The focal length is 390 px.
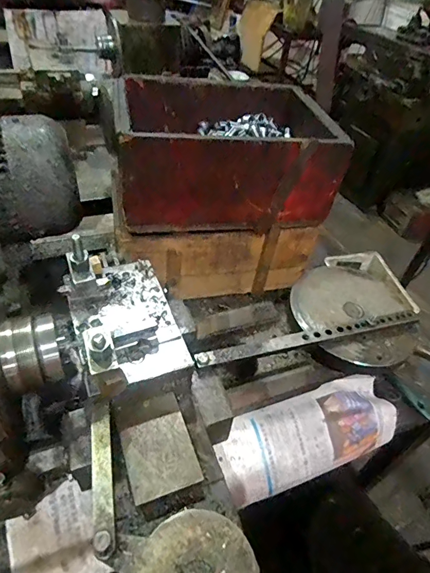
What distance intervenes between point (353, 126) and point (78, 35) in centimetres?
174.7

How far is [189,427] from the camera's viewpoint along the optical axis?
428 millimetres

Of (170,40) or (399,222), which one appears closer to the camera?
(170,40)

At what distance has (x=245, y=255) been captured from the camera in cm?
70.4

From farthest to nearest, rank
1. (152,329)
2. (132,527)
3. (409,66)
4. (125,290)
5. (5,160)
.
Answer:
1. (409,66)
2. (5,160)
3. (125,290)
4. (152,329)
5. (132,527)

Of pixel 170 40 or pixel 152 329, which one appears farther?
pixel 170 40

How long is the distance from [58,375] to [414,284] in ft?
6.315

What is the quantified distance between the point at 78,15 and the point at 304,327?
2644mm

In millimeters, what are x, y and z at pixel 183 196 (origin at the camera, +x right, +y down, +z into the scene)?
(-47, -135, 591)

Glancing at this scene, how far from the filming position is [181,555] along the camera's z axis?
328mm

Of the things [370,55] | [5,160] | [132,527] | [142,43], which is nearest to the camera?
[132,527]

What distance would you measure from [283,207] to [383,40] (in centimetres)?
206.2

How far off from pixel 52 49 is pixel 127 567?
120.3 centimetres

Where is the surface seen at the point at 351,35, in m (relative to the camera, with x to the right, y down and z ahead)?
(0.796, -1.465, 2.290)

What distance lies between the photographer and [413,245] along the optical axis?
7.722 feet

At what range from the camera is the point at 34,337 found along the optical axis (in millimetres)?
371

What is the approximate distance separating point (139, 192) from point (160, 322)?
214 mm

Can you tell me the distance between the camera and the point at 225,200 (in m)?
0.613

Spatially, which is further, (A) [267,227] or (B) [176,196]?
(A) [267,227]

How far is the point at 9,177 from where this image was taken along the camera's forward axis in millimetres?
559

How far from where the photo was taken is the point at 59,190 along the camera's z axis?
59.2 cm

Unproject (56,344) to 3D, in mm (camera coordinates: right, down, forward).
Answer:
(-151, 55, 375)

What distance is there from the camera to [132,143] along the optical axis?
518 millimetres
